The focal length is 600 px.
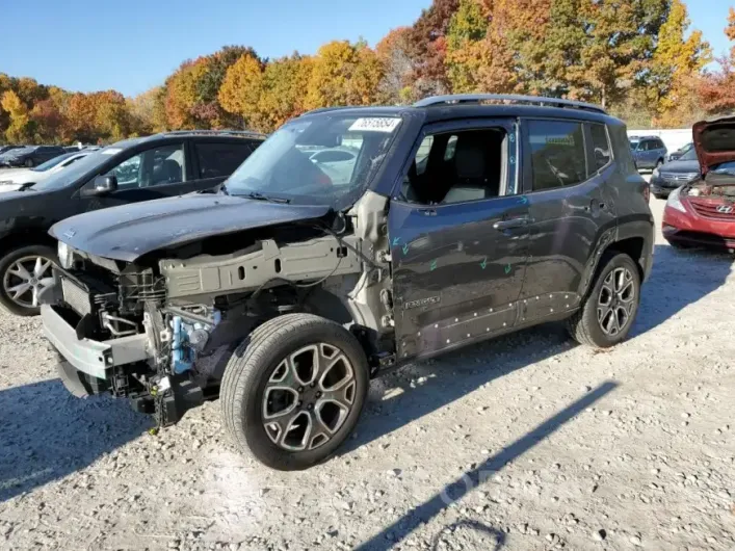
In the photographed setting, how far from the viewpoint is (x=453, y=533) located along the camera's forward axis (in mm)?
2811

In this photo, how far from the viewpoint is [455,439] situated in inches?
145

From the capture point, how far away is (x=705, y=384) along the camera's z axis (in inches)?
174

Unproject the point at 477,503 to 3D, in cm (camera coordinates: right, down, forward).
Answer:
(56, 116, 304)

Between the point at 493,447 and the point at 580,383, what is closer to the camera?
the point at 493,447

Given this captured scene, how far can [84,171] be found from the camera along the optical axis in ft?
22.1

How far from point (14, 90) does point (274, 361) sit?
9171cm

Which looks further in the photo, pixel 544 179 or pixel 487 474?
pixel 544 179

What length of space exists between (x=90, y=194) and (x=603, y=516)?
586 centimetres

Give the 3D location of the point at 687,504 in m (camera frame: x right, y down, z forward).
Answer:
(1.61, 1.15, 3.02)

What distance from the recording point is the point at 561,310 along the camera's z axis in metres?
4.69

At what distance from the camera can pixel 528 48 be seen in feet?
134

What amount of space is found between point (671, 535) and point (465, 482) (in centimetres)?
99

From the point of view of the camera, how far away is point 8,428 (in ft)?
12.8

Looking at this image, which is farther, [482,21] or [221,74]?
[221,74]

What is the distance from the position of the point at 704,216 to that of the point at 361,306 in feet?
23.3

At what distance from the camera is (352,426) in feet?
11.4

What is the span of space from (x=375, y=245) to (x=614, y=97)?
44.8m

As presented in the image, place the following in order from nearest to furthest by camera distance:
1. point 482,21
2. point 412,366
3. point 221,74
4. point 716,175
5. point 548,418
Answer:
1. point 548,418
2. point 412,366
3. point 716,175
4. point 482,21
5. point 221,74

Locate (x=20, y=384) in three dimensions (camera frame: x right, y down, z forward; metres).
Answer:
(-2.66, 0.83, 4.60)

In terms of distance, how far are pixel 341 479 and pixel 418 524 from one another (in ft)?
1.83

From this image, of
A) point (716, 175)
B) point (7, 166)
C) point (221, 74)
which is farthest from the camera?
point (221, 74)

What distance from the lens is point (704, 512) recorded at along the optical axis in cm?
296
